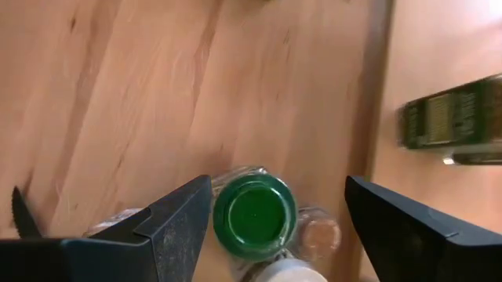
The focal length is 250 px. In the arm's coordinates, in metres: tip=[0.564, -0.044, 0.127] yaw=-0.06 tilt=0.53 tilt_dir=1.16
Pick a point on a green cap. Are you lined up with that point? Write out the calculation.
Green cap: pixel (255, 204)
Where the gripper would land: (267, 182)
Error right in the image: about -0.006 m
Error up in the image: about -0.011 m
Image right, in the arm's axes = (cos(yaw), sin(yaw)) = (cos(-0.06), sin(-0.06)) = (0.998, -0.060)
Image up, in the arm's axes = (-sin(yaw), cos(yaw)) = (0.060, 0.998)
Move = error right * image right + error up * image up = -0.006 * (0.998, -0.060) + (-0.011) * (0.060, 0.998) = (-0.007, -0.011) m
Target = tip + move = (0.564, -0.044) + (-0.007, -0.011) = (0.557, -0.055) m
Length of the move = sqrt((-0.007)^2 + (-0.011)^2) = 0.013 m
Lined up (within 0.02 m)? 0.013 < 0.02, so yes
